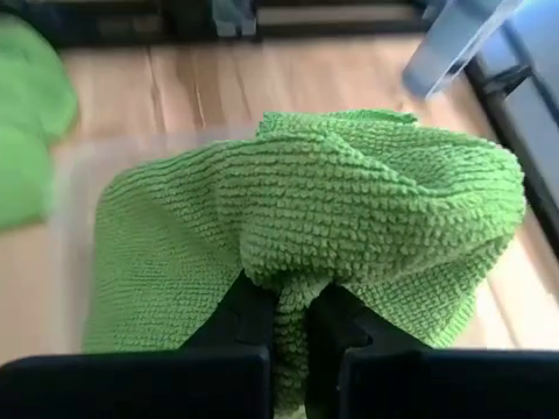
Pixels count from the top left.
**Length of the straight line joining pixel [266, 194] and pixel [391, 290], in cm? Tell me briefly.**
The distance from pixel [266, 194] to pixel [391, 290] is 4.3 centimetres.

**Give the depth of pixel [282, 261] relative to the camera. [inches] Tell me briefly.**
Seen from the camera, pixel [282, 261] lies at a depth of 3.3 inches.

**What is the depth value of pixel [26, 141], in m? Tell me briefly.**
The camera is separated from pixel [26, 141] by 0.362 metres.

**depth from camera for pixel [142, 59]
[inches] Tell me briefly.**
In camera coordinates, pixel [142, 59] has a depth of 18.1 inches.

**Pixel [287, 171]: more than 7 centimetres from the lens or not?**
yes

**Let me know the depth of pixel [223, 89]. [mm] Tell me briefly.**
Pixel [223, 89] is at a depth of 464 millimetres.

